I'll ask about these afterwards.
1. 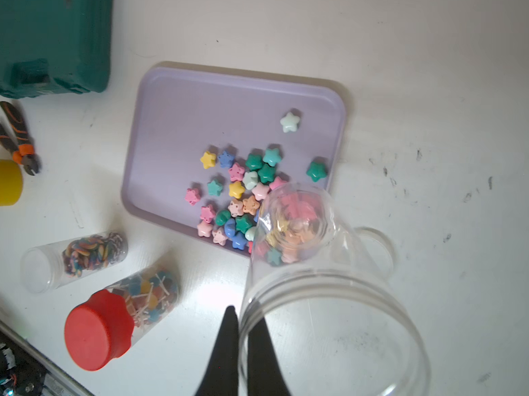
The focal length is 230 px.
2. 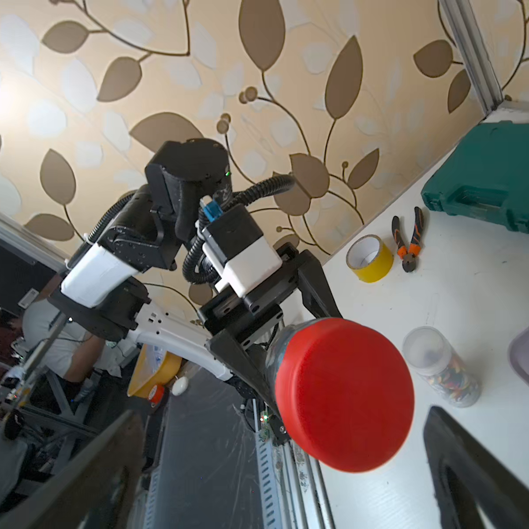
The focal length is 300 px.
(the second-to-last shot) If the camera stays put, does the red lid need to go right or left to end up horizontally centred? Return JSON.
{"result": "right"}
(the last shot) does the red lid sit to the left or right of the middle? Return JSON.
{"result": "right"}
